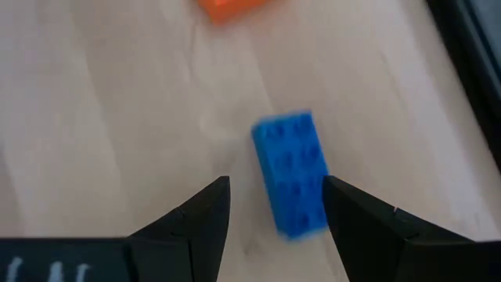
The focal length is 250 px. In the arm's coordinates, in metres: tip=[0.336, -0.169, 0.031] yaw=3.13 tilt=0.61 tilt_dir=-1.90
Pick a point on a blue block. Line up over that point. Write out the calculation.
Blue block: pixel (291, 172)
Where the gripper would land: (256, 188)
Gap right in the picture ≈ 0.014 m
Gap up in the picture ≈ 0.007 m
Picture right, in the arm's axes = (cos(yaw), sin(yaw)) = (cos(3.13), sin(3.13)) = (-1.000, 0.012)
Picture up, in the arm's axes = (-sin(yaw), cos(yaw)) = (-0.012, -1.000)
Move = gap right · picture right + gap up · picture up = 0.014 · (-1.000, 0.012) + 0.007 · (-0.012, -1.000) = (-0.014, -0.007) m
Target = tip + move = (0.336, -0.169) + (-0.014, -0.007) = (0.322, -0.176) m
Distance to move = √((-0.014)² + (-0.007)²) = 0.016 m
Lined up already (within 0.02 m)? 0.016 < 0.02, so yes
